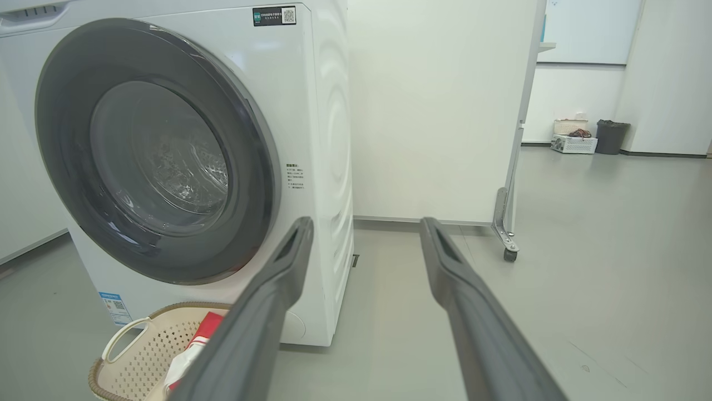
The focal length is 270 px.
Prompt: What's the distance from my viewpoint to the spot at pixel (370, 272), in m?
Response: 1.030 meters.

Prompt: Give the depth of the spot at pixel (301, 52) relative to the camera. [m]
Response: 0.415 meters.

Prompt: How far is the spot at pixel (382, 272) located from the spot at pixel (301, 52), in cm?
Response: 77.8 centimeters.

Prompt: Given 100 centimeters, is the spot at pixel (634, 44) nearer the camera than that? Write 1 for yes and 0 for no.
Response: 0

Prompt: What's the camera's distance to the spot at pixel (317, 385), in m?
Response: 0.620 meters.

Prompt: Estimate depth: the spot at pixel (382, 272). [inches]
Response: 40.4 inches.

